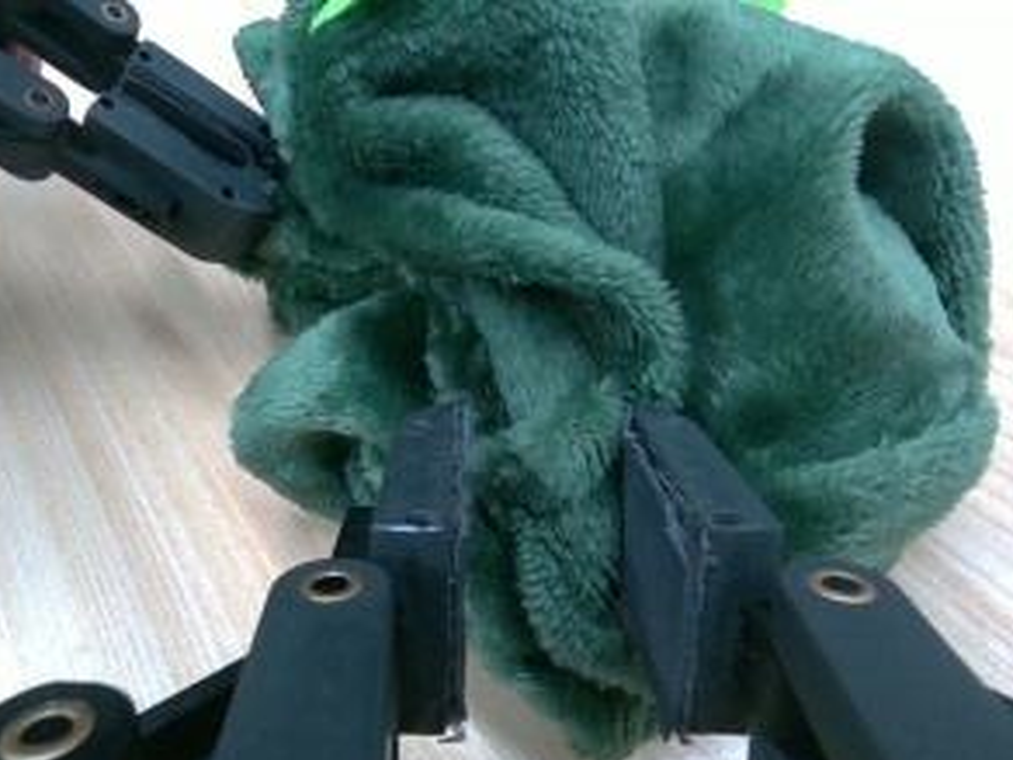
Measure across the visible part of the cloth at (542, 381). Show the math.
True size ~ 10.1 cm
Opposite edges: (251, 381), (986, 381)
Apparent size = 986 - 251 = 735 px
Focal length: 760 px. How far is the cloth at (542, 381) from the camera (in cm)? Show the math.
Depth = focal length * true size / apparent size = 760 * 10.1 / 735 = 10.4 cm
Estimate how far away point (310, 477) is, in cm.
12.4
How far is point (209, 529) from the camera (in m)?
0.167
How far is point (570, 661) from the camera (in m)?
0.090
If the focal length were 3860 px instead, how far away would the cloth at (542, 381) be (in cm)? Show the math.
Depth = focal length * true size / apparent size = 3860 * 10.1 / 735 = 53.0 cm
